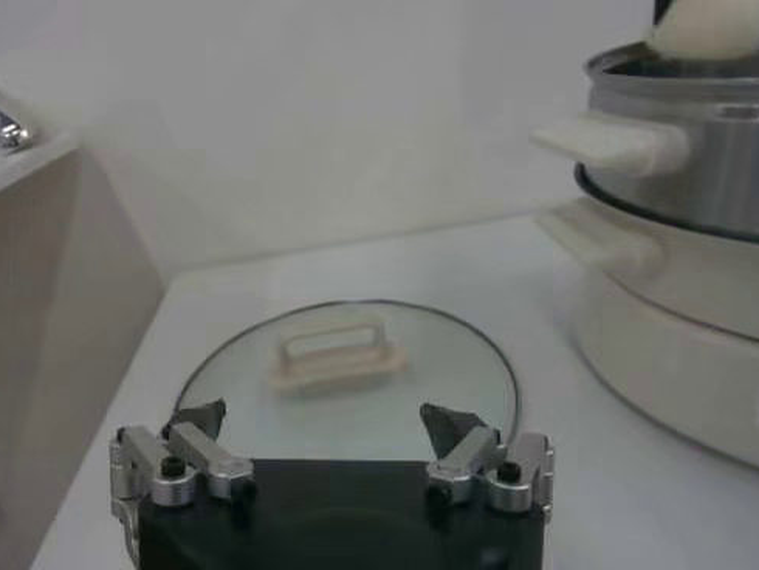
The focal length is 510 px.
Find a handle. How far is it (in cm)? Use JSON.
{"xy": [634, 147], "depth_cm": 25.4}
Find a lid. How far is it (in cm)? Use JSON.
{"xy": [324, 378], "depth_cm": 40.3}
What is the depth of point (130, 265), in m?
0.702
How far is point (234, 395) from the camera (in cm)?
43.9
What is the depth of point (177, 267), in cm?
70.4
